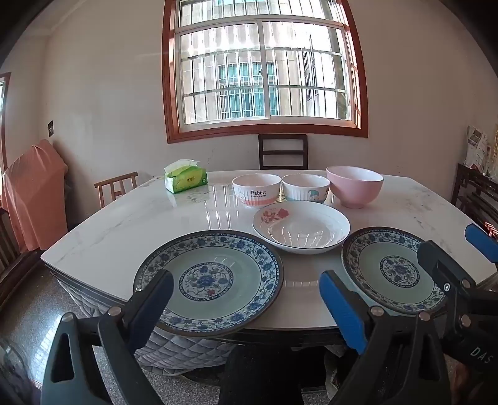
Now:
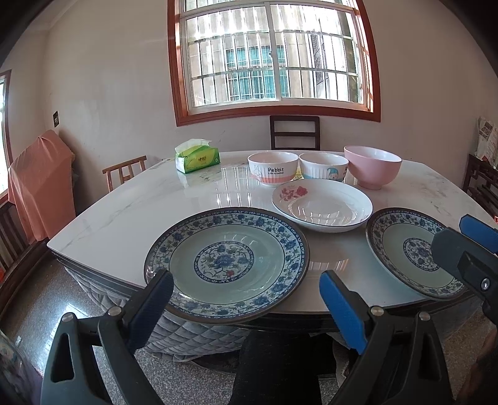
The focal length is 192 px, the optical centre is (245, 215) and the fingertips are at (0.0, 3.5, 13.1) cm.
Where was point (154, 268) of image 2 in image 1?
[143, 287]
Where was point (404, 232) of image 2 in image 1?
[382, 250]
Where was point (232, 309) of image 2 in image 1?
[211, 324]
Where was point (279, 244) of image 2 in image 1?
[257, 266]
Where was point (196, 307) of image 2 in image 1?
[180, 322]
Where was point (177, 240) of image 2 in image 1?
[163, 260]
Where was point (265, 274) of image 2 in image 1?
[243, 293]
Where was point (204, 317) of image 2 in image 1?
[186, 331]
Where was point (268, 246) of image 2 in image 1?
[246, 267]
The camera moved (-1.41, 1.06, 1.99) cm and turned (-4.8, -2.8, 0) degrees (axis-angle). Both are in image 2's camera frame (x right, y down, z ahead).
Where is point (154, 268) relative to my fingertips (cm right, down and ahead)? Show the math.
Match in image 1: (143, 287)
Lens distortion: too large to triangulate
Depth: about 20.1 cm
Right of the camera: about -10.7 cm
Down from the camera: about 6.3 cm
Offset = (right, down, depth) - fingertips = (-10.7, 6.3, 20.1) - (0.0, 3.5, 13.1) = (-10.7, 2.8, 7.0) cm
Between the fingers? no
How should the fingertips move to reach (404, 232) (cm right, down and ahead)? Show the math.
Match in image 1: (382, 250)
Lens distortion: too large to triangulate
Depth: about 21.9 cm
Right of the camera: about 24.4 cm
Down from the camera: about 2.6 cm
Offset = (right, down, depth) - fingertips = (24.4, 2.6, 21.9) - (0.0, 3.5, 13.1) = (24.4, -0.9, 8.8) cm
Between the fingers? no
